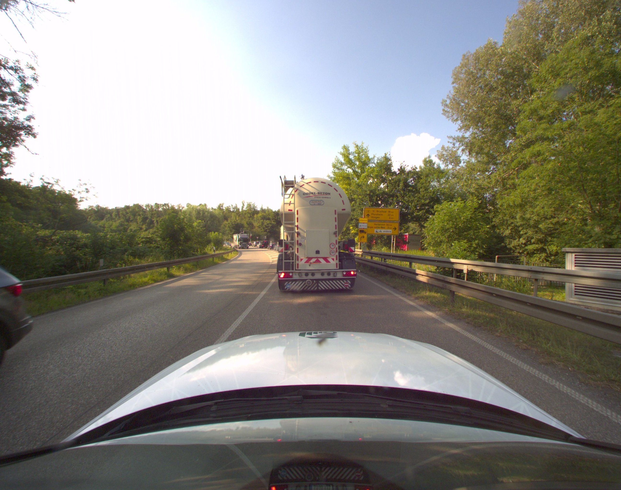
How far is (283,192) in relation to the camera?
7.90 meters

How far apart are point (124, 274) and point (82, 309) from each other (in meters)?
5.83

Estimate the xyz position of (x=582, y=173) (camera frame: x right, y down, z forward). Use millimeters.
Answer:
(10544, -2728, 9166)

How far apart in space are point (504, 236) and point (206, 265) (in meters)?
28.5

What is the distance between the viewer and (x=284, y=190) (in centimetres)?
798

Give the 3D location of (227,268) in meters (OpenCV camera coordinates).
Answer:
(-5.77, 1.62, 15.38)

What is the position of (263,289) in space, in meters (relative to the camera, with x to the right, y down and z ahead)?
(-1.70, 1.52, 7.76)

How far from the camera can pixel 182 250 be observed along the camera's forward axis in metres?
17.9

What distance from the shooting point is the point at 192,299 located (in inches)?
259

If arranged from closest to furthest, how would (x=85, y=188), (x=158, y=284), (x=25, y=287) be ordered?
(x=25, y=287) < (x=158, y=284) < (x=85, y=188)

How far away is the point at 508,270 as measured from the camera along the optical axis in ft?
20.8

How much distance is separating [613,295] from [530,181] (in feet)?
46.7

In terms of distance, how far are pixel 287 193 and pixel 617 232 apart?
36.2ft

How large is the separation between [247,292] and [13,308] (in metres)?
4.85

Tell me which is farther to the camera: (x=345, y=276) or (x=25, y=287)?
(x=345, y=276)

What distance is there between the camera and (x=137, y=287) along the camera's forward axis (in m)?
8.82

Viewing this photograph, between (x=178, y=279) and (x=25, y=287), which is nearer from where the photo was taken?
(x=25, y=287)

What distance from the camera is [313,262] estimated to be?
7226 millimetres

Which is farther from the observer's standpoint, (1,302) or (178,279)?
(178,279)

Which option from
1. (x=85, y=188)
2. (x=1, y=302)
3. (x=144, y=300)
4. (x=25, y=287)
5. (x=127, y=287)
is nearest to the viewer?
(x=1, y=302)

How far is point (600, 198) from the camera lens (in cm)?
811

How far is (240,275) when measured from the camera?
11587 mm

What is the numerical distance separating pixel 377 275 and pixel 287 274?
4.93 meters
